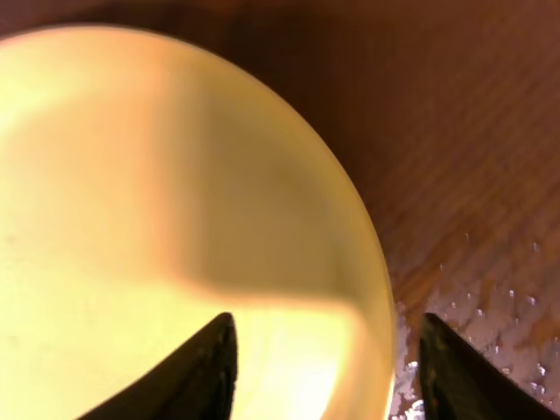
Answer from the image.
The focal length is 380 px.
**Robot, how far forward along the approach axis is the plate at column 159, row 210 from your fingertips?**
4.9 centimeters.

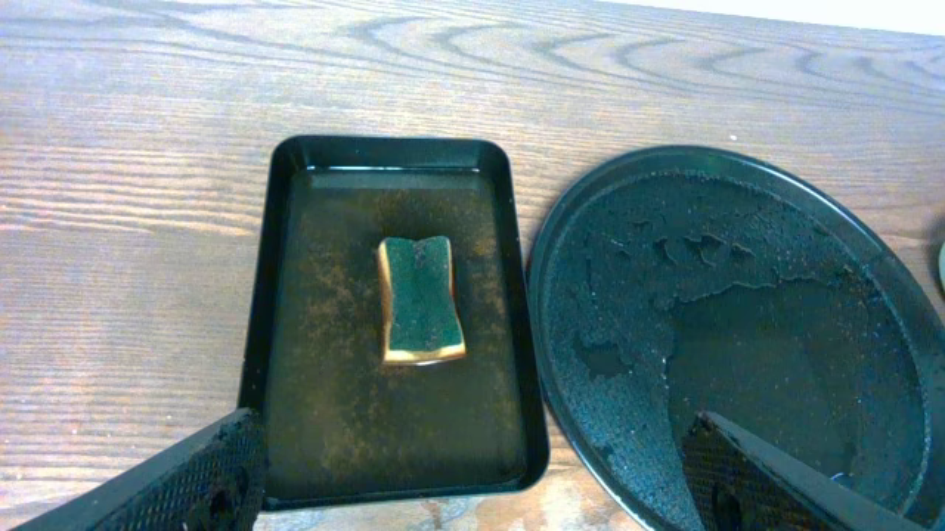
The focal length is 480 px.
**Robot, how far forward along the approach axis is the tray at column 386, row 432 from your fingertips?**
16.6 centimeters.

